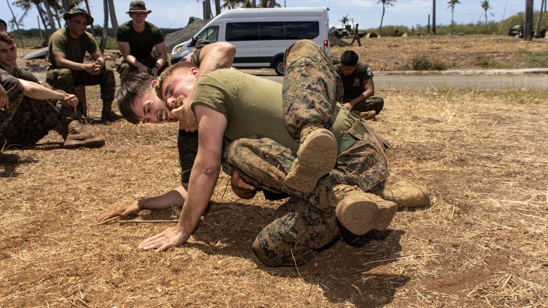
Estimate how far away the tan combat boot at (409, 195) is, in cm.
285.4
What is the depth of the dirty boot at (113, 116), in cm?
594.9
